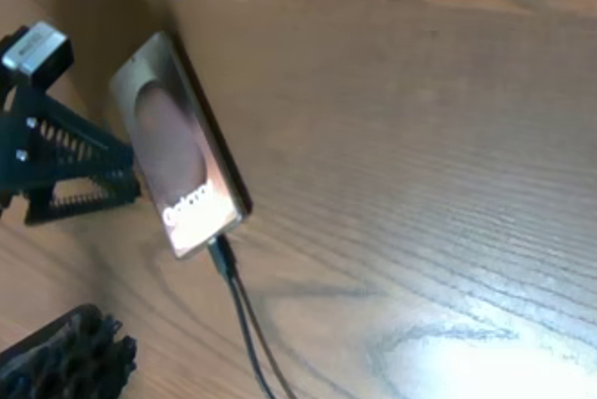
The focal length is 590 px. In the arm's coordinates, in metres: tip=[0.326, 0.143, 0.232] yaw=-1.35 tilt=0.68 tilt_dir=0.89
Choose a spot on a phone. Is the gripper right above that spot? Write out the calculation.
Phone: at (181, 159)
Going straight down, the gripper lands at: (592, 225)
Error right in the picture ≈ -0.292 m
Error up in the picture ≈ 0.034 m
Picture right, in the arm's axes = (cos(yaw), sin(yaw)) = (cos(-1.35), sin(-1.35)) = (0.219, -0.976)
Picture up, in the arm's axes = (-sin(yaw), cos(yaw)) = (0.976, 0.219)
Move = error right · picture right + error up · picture up = -0.292 · (0.219, -0.976) + 0.034 · (0.976, 0.219) = (-0.031, 0.292) m
New position = tip + move = (0.326, 0.143) + (-0.031, 0.292) = (0.295, 0.435) m
Length of the move = √((-0.031)² + 0.292²) = 0.294 m
Lined up (within 0.02 m)? 0.294 ≥ 0.02, so no
